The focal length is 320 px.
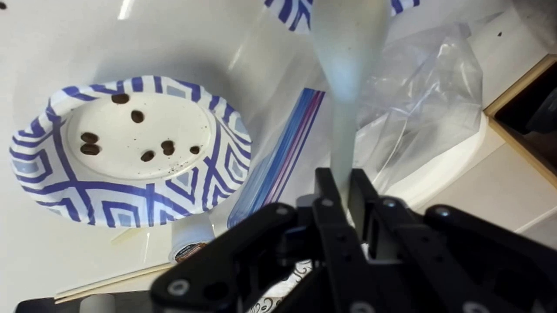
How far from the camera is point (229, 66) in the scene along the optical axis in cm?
22.4

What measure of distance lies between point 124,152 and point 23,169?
68 mm

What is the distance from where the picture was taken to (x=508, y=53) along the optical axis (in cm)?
30.9

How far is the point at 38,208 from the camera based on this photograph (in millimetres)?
271

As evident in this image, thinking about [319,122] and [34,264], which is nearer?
[319,122]

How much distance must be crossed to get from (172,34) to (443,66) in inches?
7.15

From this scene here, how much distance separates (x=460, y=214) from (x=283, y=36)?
0.16 m

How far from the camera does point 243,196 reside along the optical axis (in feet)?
0.91

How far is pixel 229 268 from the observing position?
3.58 inches

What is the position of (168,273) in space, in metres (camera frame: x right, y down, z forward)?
(-0.031, 0.032, 0.089)

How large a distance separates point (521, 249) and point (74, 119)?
9.74 inches

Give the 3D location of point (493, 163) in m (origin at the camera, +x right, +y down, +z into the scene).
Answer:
(0.319, 0.008, 0.480)

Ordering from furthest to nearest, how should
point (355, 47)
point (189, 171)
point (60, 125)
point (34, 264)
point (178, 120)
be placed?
point (34, 264)
point (189, 171)
point (178, 120)
point (60, 125)
point (355, 47)

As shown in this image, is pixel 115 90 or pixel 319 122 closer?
pixel 115 90

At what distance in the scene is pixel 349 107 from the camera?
0.15 m

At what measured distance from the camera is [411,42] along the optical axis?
0.25 meters

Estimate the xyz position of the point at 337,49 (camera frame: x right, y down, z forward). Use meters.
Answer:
(0.025, -0.049, 0.143)

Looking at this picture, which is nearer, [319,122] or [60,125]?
[60,125]

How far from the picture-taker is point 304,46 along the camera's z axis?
0.23 metres

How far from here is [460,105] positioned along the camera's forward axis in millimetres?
236

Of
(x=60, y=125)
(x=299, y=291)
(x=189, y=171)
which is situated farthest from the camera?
(x=189, y=171)

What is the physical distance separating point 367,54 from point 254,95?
0.12 m

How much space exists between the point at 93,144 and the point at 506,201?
0.52m
